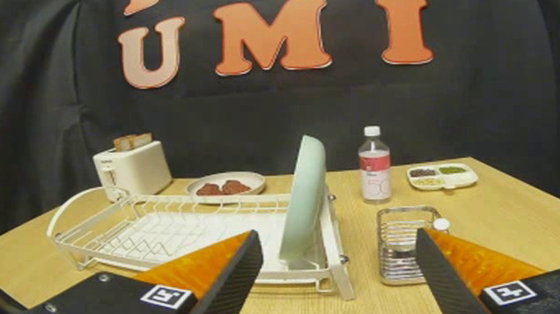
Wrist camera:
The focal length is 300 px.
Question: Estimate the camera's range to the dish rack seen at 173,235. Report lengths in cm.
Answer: 51 centimetres

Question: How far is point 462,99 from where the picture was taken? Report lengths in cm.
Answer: 73 centimetres

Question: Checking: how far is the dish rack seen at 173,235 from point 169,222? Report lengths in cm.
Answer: 6 centimetres

